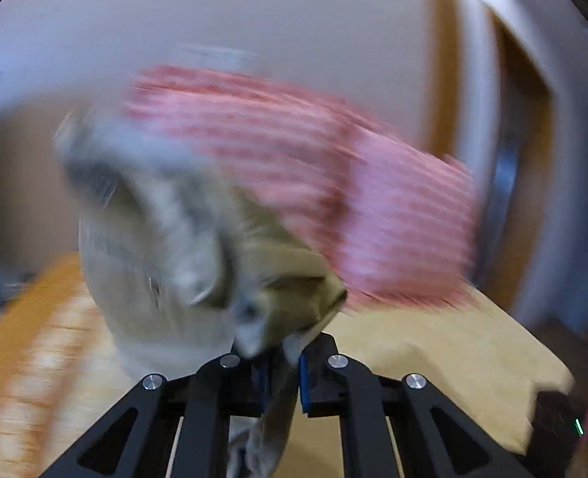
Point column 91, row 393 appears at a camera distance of 0.162 meters.
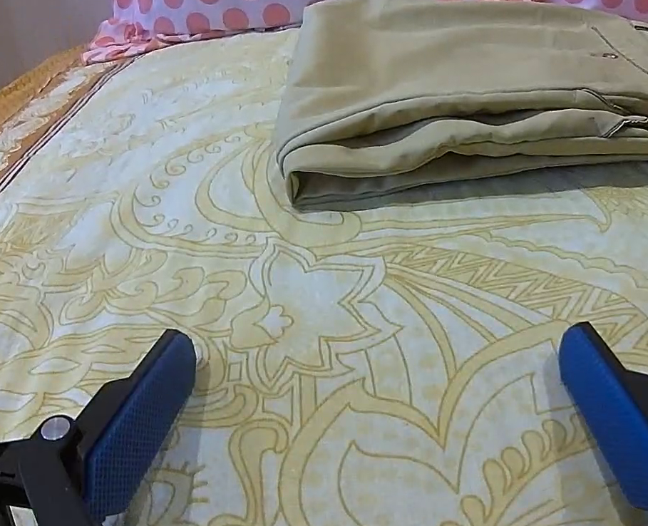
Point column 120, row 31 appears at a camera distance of 0.437 meters.
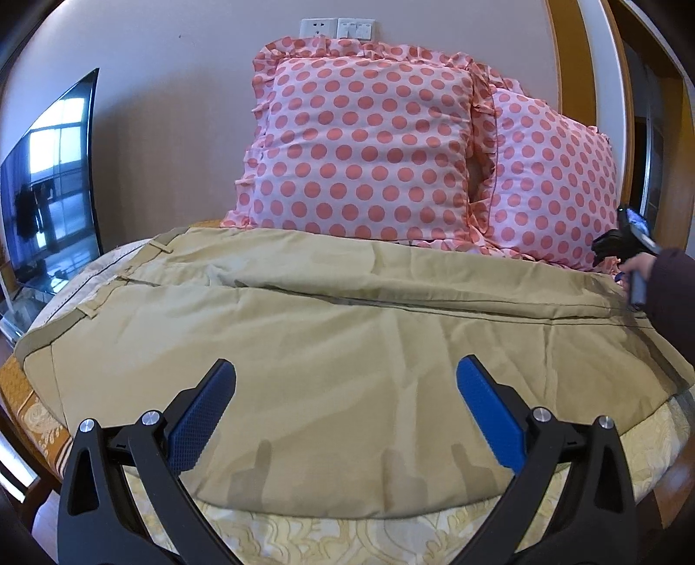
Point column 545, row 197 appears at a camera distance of 0.379 meters.
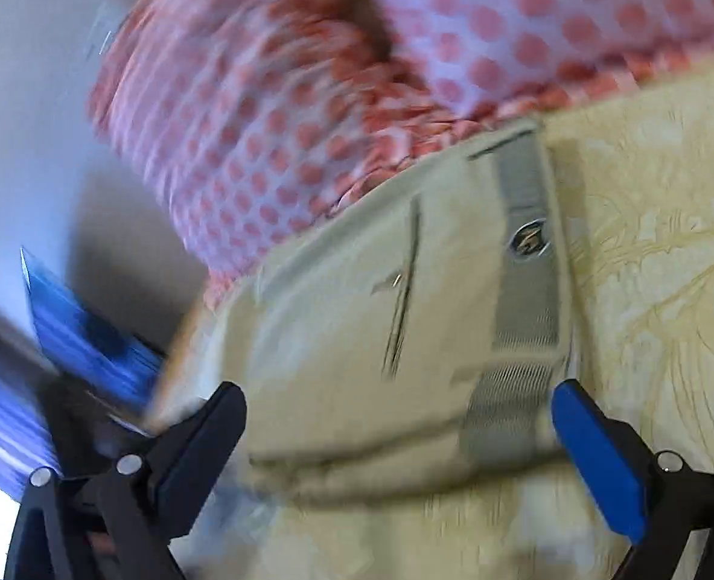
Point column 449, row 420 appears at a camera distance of 0.154 meters.
